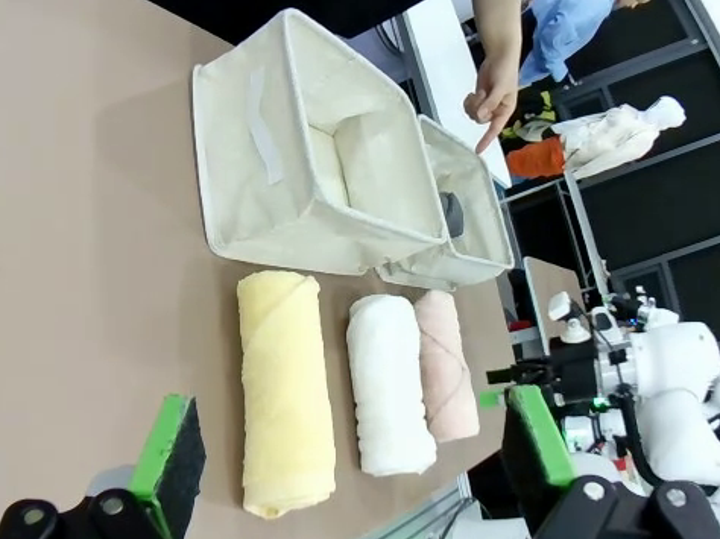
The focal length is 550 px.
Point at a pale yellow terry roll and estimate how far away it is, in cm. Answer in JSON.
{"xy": [290, 454], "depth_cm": 42.7}
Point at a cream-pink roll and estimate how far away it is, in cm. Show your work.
Location: (445, 375)
Endpoints: (433, 290), (456, 439)
Apparent size = sqrt((456 - 433)**2 + (439 - 290)**2) = 151 px
Physical size ~ 21.3 cm
Depth = focal length * physical size / apparent size = 550 * 21.3 / 151 = 77.6 cm
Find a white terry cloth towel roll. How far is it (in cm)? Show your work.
Location: (398, 444)
Endpoints: (378, 294), (400, 472)
Apparent size = sqrt((400 - 378)**2 + (472 - 294)**2) = 179 px
Physical size ~ 20.3 cm
Depth = focal length * physical size / apparent size = 550 * 20.3 / 179 = 62.4 cm
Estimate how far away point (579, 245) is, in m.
4.048
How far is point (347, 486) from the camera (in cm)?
57.0
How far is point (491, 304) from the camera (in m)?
1.174
